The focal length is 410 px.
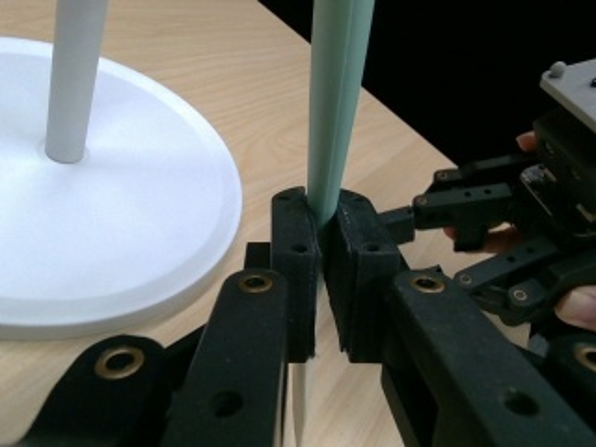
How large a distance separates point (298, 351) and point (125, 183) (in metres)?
0.18

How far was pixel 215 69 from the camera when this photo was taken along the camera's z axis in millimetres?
373

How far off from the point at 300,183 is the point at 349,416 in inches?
6.88

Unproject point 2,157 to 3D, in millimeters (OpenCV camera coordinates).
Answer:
(-149, -33, 200)

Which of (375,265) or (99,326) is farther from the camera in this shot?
(99,326)

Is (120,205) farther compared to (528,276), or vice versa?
(120,205)

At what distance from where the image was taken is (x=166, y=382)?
0.06 metres

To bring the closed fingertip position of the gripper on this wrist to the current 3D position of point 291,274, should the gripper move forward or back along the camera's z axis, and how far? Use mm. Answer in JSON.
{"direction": "back", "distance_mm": 28}

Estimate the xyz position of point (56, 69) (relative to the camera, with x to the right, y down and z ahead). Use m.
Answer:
(-0.112, -0.071, 0.184)

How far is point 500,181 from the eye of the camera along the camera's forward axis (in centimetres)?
22.9

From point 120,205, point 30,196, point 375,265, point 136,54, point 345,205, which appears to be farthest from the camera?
point 136,54

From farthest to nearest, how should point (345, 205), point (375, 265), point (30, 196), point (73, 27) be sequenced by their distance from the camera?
point (30, 196) → point (73, 27) → point (345, 205) → point (375, 265)

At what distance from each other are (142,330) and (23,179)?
97 mm

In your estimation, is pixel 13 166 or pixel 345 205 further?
pixel 13 166

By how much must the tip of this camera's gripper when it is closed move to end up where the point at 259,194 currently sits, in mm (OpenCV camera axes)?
(-35, -23, 179)

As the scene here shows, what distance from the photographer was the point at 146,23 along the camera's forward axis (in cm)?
37.2

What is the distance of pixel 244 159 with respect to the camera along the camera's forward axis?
0.31 metres

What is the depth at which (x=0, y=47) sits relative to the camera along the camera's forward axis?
0.25m

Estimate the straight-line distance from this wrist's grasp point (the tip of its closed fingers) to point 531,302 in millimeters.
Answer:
116

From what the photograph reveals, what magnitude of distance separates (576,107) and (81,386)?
7.99 inches

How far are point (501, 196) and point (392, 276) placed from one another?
6.46 inches

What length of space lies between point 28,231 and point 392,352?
17.6 cm

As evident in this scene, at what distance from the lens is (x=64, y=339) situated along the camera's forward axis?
17.0 centimetres

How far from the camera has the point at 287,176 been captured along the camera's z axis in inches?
12.62

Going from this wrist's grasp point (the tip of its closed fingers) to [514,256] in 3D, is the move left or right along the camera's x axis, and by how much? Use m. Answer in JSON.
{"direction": "right", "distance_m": 0.092}

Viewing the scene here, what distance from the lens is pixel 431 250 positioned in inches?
13.68

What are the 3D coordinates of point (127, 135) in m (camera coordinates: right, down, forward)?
(-0.107, -0.055, 0.251)
